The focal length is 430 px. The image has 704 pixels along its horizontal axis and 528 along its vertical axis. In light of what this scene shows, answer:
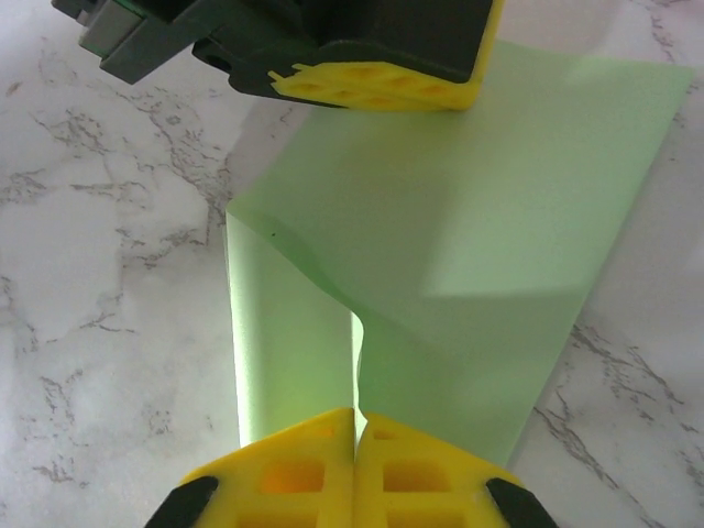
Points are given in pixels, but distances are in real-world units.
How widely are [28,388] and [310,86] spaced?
0.381 feet

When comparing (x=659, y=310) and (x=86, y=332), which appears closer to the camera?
(x=659, y=310)

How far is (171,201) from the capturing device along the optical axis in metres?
0.14

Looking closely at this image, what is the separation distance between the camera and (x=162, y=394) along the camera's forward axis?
0.12 metres

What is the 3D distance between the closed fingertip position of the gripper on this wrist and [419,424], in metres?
0.02

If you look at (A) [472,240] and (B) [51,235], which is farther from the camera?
(B) [51,235]

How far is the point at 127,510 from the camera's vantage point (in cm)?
10.7

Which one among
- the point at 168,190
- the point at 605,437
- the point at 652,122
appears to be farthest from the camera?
the point at 168,190

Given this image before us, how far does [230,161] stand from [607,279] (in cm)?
11.6

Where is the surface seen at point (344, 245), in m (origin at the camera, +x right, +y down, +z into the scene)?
(-0.002, -0.006, 0.123)

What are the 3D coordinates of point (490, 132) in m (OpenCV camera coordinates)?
(0.040, -0.039, 0.125)

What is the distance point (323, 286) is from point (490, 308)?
0.04 meters

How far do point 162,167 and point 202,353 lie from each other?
0.221ft

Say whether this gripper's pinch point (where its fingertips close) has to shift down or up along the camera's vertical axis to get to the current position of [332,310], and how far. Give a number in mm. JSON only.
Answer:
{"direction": "up", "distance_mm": 24}

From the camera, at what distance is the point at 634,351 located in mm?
101

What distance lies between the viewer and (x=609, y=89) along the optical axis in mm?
125

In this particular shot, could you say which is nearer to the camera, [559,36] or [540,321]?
[540,321]

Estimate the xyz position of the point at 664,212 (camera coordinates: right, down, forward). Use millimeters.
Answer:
(82, -14, 112)

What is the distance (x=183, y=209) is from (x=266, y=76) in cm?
5.9

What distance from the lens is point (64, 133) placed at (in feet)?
0.52

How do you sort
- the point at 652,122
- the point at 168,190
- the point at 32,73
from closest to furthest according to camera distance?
the point at 652,122
the point at 168,190
the point at 32,73

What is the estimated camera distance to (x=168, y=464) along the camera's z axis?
0.358 feet

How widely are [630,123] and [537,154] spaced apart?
0.03 metres

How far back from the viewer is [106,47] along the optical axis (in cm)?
9.8

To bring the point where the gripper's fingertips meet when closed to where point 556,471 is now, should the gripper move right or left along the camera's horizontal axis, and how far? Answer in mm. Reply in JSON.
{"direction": "right", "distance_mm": 45}

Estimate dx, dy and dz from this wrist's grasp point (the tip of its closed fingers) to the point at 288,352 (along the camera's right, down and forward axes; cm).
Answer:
(-1.7, -1.4, 2.2)

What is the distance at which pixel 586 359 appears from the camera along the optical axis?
10.2cm
